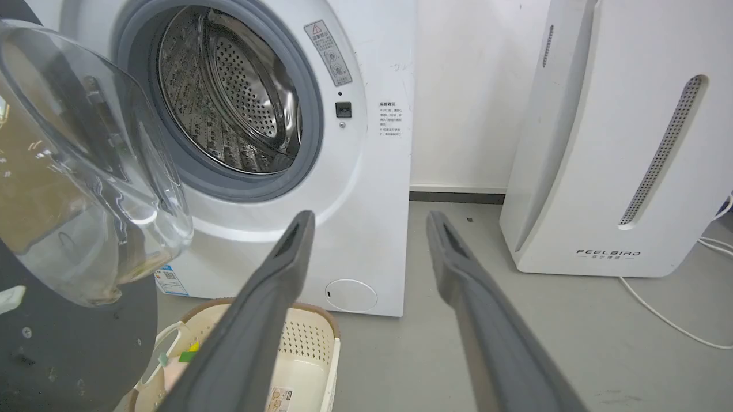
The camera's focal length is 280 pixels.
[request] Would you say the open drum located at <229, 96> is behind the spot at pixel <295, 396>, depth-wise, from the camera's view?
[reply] yes
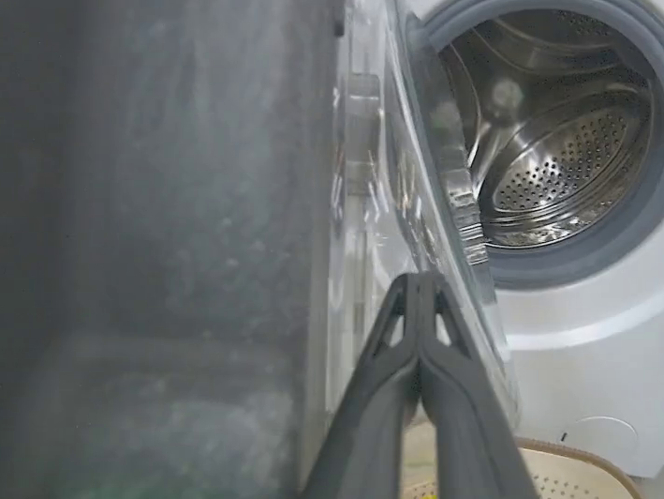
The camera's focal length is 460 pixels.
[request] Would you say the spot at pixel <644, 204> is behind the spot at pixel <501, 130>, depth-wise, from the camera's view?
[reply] no
